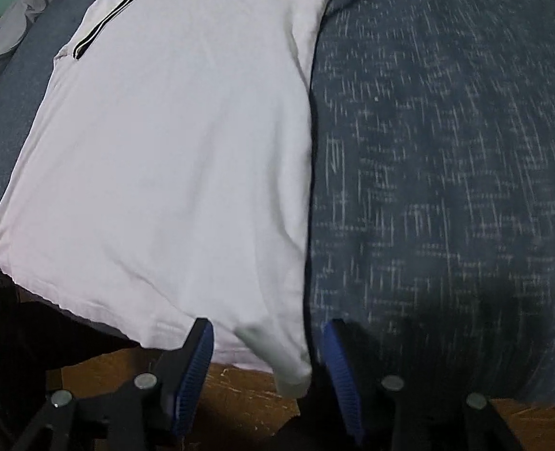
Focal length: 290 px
- Please verify whether the lens is less than 60 millimetres from the hem seen at (x=294, y=368).
- no
- ok so the surface at (x=101, y=232) and the surface at (x=475, y=274), which one is further away from the camera in this shot
- the surface at (x=101, y=232)
- What depth does the camera see the surface at (x=362, y=418) at? Measure in millimetres.
- about 61 millimetres
- Please determine how far apart the hem seen at (x=294, y=368) and the surface at (x=389, y=118) are. Measure in millimetres.
- about 146 millimetres
- Quick one: depth of the surface at (x=283, y=240)? Measure in millimetres.
- about 150 millimetres
- What's the depth to the surface at (x=269, y=308)? Measure in millimetres.
- about 140 millimetres
- Of the surface at (x=105, y=366) and the surface at (x=389, y=118), which has the smaller depth?
- the surface at (x=389, y=118)
